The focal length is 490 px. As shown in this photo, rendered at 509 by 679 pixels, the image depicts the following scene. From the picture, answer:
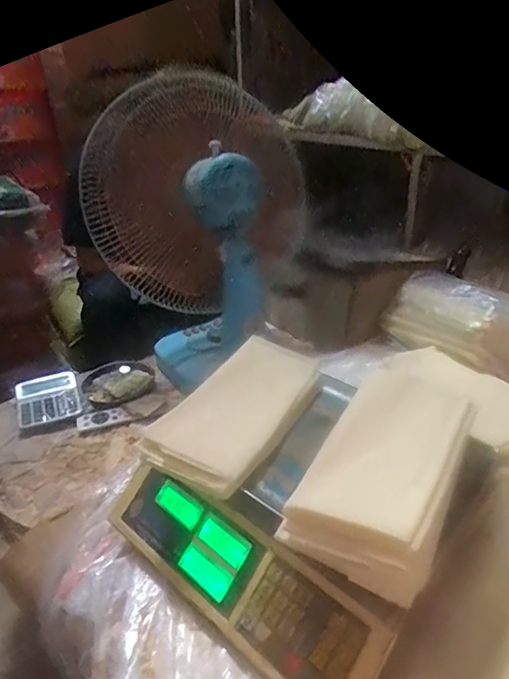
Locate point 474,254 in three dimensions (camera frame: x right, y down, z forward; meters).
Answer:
(0.467, -0.179, 1.048)

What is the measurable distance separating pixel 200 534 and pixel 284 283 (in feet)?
2.195

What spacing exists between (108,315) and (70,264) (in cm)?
87.3

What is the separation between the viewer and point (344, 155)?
3.590 feet

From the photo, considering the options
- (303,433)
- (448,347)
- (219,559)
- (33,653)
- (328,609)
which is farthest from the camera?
(33,653)

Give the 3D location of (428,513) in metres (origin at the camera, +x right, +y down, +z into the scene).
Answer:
(0.144, 0.143, 0.406)

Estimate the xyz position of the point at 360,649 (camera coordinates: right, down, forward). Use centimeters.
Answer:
(8.9, 25.8, 41.2)

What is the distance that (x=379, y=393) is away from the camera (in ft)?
1.759

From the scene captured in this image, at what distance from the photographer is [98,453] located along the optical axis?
78.1 cm

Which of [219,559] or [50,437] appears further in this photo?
[50,437]

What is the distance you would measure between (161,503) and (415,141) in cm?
95.9

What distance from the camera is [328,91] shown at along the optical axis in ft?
4.025

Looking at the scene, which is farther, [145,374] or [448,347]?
[145,374]

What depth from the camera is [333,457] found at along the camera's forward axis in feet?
1.567

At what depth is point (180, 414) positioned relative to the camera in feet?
1.869

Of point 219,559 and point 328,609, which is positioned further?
point 219,559

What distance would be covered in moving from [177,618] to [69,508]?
0.808 ft

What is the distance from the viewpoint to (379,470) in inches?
18.05

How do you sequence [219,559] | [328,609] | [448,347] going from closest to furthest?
[328,609] → [219,559] → [448,347]

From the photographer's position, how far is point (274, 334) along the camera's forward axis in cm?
105.2

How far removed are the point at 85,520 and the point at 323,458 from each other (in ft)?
1.102

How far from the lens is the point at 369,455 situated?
474 millimetres

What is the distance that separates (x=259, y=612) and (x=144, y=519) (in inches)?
6.79
